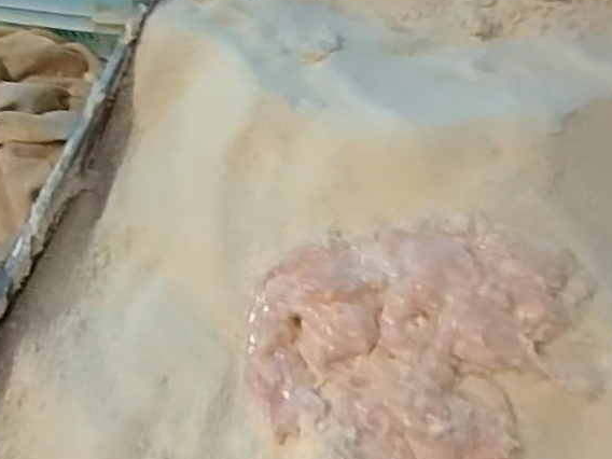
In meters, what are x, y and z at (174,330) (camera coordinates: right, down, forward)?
(-0.094, 0.070, 0.545)

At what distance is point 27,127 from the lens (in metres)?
0.567

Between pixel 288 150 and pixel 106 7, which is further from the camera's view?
pixel 106 7

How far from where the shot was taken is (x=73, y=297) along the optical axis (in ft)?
1.778

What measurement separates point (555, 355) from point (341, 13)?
13.29 inches

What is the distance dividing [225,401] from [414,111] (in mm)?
237

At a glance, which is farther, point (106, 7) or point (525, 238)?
point (106, 7)

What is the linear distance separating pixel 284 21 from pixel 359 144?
0.155 meters

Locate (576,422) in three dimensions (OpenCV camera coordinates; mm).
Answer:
(160, 113, 510)

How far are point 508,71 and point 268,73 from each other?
184mm

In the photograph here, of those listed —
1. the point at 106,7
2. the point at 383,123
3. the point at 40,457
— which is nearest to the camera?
the point at 40,457

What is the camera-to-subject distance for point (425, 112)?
54.9 cm

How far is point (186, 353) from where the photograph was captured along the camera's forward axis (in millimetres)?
533

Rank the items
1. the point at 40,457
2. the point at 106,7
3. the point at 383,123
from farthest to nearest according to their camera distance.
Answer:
the point at 106,7 > the point at 383,123 > the point at 40,457

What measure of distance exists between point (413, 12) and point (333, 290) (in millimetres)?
303

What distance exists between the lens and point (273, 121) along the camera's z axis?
557 millimetres

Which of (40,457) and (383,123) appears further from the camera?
(383,123)

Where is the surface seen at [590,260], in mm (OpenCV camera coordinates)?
(183, 17, 535)

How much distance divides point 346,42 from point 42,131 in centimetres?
26.4

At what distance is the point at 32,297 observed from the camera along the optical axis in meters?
0.526

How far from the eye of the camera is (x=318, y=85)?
0.579 metres

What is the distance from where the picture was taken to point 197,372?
0.525 meters

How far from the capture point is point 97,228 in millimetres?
575
